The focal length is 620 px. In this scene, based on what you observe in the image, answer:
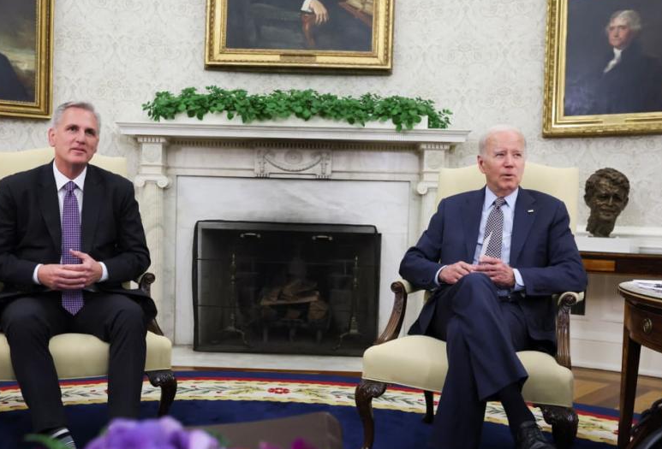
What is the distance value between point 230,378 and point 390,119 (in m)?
2.20

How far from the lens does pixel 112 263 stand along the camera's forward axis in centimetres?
268

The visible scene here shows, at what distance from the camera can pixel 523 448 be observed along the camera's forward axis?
2153mm

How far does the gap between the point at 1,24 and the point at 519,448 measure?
469cm

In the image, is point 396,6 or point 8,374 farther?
point 396,6

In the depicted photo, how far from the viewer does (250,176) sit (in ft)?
16.0

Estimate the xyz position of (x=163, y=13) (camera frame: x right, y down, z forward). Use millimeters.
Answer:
(-1379, -1736, 5058)

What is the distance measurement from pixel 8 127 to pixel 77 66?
73 centimetres

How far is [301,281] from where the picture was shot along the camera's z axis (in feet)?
16.0

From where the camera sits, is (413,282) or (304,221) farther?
(304,221)

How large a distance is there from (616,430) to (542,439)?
1.29 meters

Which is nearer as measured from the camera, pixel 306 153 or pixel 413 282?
pixel 413 282

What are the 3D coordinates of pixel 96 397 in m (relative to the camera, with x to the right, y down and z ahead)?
(-1.33, 0.98, 3.42)

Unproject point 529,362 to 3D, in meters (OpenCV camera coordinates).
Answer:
(0.74, 0.52, 2.33)

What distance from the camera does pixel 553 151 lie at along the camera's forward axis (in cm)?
492

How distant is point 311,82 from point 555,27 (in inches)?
75.9

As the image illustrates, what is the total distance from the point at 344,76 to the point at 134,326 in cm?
325

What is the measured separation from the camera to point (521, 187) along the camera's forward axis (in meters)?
2.99

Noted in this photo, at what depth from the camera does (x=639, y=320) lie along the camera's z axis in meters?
2.23

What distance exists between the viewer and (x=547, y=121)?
4879mm

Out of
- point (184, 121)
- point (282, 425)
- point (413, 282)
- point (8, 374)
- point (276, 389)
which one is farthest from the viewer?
point (184, 121)

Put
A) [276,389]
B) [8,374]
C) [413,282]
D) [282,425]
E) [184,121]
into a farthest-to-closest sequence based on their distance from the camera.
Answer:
1. [184,121]
2. [276,389]
3. [413,282]
4. [8,374]
5. [282,425]

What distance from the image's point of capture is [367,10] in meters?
5.06
